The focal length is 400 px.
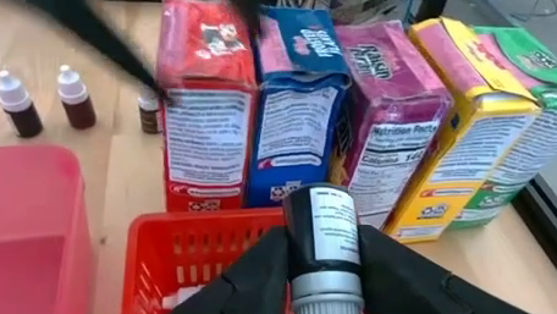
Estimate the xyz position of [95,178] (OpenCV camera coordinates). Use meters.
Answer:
(-0.124, 0.015, 0.268)

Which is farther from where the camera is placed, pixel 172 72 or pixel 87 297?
pixel 87 297

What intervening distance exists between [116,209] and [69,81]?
9.6cm

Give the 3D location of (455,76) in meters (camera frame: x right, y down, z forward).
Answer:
(0.084, -0.038, 0.189)

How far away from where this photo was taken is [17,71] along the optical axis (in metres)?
0.331

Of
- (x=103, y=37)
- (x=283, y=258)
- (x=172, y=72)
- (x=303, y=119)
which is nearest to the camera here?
(x=283, y=258)

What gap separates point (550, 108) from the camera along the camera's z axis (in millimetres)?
195

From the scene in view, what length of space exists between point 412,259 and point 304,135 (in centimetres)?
11.6

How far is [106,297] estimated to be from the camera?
0.215 meters

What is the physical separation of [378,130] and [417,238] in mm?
119

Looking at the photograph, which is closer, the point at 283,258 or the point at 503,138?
the point at 283,258

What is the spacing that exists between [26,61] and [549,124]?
1.275 feet

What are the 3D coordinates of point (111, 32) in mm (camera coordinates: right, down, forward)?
(-47, -35, 112)

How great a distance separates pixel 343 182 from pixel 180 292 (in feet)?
0.346

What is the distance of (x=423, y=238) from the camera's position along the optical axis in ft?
0.867

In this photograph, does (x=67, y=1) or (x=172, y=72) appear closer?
(x=67, y=1)

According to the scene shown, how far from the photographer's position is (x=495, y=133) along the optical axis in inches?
7.69

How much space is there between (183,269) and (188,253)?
0.041 ft

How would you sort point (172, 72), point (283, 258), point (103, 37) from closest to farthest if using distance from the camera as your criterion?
point (283, 258) < point (103, 37) < point (172, 72)

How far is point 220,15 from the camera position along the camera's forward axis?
20.0 centimetres

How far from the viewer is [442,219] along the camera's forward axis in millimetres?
248

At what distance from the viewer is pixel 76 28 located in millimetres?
107

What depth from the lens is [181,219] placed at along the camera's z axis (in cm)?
18.9
